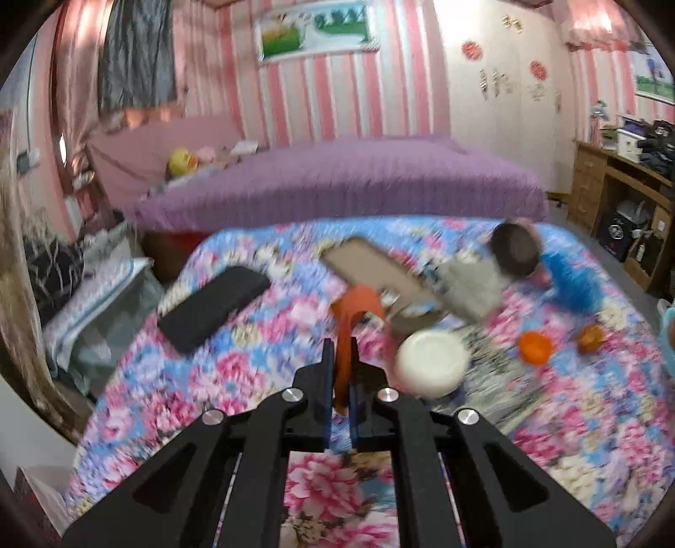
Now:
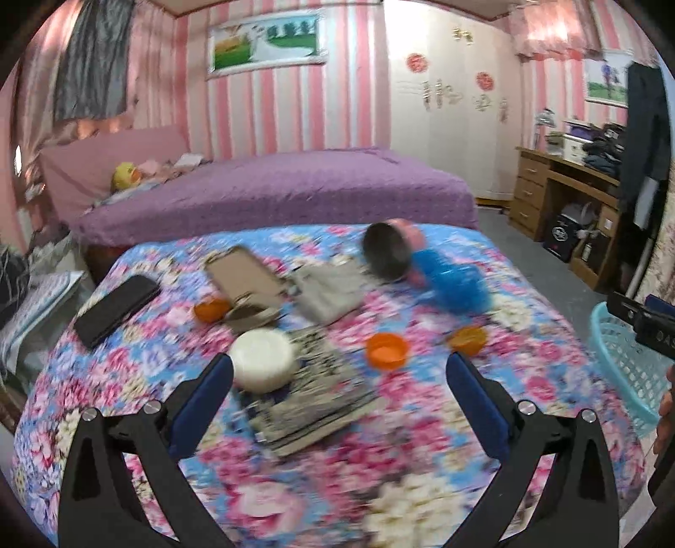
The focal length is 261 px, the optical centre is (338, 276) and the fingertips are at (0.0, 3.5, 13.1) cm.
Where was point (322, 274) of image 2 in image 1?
[466, 271]
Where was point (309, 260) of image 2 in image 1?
[436, 254]
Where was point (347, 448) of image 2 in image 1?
[522, 440]
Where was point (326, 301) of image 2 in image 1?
[479, 299]
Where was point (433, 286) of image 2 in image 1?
[555, 285]
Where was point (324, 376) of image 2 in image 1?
[495, 375]
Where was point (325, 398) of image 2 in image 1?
[504, 397]
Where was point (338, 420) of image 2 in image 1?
[519, 416]
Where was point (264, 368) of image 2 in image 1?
[444, 372]
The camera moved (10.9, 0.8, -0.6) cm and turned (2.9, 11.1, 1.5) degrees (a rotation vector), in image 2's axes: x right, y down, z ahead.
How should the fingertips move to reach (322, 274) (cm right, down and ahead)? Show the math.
Match in image 1: (466, 271)
Lens distortion: too large to triangulate
Depth by eye ~ 30.8 cm
Right of the camera = (x - centre x) * depth / focal length = (322 - 338) * 30.8 / 261 = -1.9 cm
Down from the camera = (y - centre y) * depth / focal length = (274 - 276) * 30.8 / 261 = -0.2 cm
Offset = (right, down, depth) - fingertips = (-1.9, -0.2, 30.8) - (0.0, 3.5, 13.1) = (-1.9, -3.7, 17.7) cm
If I closed now, would that point be between the fingertips? no
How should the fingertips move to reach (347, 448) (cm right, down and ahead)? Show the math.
Match in image 1: (522, 440)
Lens distortion: too large to triangulate
Depth by eye ~ 15.5 cm
Right of the camera ~ 0.7 cm
Down from the camera ~ 12.1 cm
Offset = (right, down, depth) - fingertips = (0.7, 12.1, 15.5) - (0.0, 3.5, 13.1) = (0.7, 8.6, 2.4) cm
If I closed now, would that point be between the fingertips? no
